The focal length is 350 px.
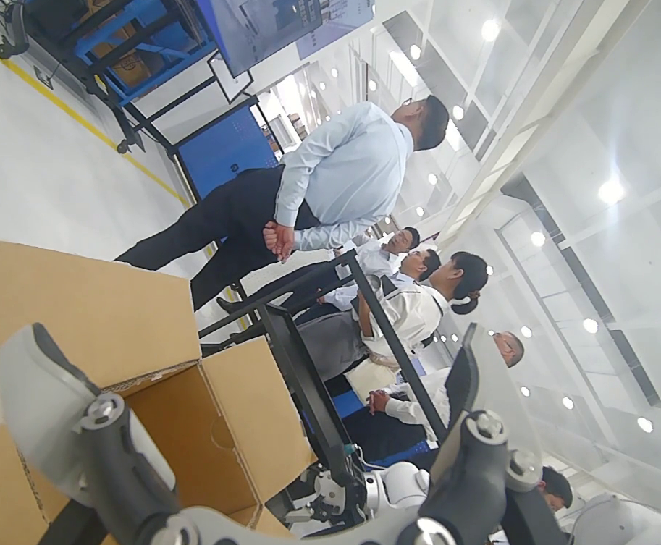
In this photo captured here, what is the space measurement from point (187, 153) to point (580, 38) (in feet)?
14.68

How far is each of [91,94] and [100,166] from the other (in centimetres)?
80.9

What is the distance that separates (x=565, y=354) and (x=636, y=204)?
282.1 cm

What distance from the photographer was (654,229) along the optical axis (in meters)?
4.38

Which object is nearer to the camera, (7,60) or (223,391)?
(223,391)

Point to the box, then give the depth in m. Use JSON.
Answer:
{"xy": [95, 302], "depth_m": 0.281}

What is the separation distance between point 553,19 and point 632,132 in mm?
1610

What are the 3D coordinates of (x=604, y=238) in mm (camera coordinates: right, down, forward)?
(3760, -468, 5006)

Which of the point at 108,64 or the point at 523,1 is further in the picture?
the point at 523,1

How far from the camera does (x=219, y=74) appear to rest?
281.7 cm

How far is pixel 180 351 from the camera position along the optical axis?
1.346ft

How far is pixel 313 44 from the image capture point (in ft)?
11.38

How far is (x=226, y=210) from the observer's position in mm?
1457

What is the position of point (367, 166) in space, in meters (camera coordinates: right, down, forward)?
(0.142, -0.409, 1.421)

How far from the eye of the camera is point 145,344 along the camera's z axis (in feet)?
1.12

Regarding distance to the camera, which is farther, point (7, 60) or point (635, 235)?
point (635, 235)

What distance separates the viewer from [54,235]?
140.5 centimetres

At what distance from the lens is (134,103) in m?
3.08
